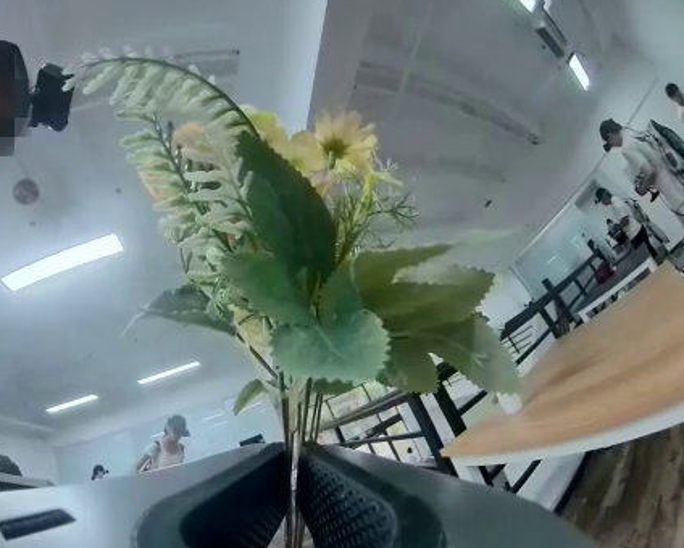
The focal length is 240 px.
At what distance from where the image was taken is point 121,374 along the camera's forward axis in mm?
3548

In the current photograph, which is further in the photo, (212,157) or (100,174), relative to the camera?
(100,174)

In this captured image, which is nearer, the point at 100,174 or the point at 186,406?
the point at 100,174

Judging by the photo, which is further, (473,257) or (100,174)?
(473,257)

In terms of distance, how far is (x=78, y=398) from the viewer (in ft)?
9.71

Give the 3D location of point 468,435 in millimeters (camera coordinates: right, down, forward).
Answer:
(466, 531, 704)

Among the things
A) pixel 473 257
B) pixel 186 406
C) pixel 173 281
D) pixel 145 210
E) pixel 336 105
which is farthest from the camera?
pixel 473 257

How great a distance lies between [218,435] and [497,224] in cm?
817.3

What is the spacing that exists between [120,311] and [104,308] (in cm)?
26.9

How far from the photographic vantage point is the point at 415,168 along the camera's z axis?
12.286 ft

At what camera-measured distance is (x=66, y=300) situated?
2148mm

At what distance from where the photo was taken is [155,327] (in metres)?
3.42

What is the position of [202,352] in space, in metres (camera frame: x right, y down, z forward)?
(-2.813, 1.530, 4.216)

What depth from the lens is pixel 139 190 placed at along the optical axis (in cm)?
203.2

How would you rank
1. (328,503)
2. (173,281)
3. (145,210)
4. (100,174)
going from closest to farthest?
(328,503) < (100,174) < (145,210) < (173,281)

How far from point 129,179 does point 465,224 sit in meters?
6.26

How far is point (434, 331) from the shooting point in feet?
0.34

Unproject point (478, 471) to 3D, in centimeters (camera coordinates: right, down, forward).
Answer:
(48.1, 60.6, 60.4)

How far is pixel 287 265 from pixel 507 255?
6.96m

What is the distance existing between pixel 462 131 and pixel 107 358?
7.36 meters

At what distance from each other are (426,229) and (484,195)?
1.49 m

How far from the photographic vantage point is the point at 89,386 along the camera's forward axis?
3112 millimetres

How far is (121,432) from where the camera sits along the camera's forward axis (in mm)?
3273
